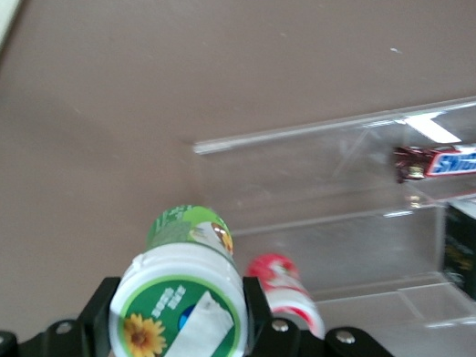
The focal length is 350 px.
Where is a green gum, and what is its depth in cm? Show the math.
Position in the image: (181, 313)
Opposite edges: (113, 295), (243, 295)
Size in the image = 243 - 113 = 130 px
Physical size ≈ 4.9 cm
Distance = focal length * physical size / size in the image = 350 * 4.9 / 130 = 13.2 cm
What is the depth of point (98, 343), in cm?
11.5
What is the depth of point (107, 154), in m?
0.425
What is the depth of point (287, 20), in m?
0.382
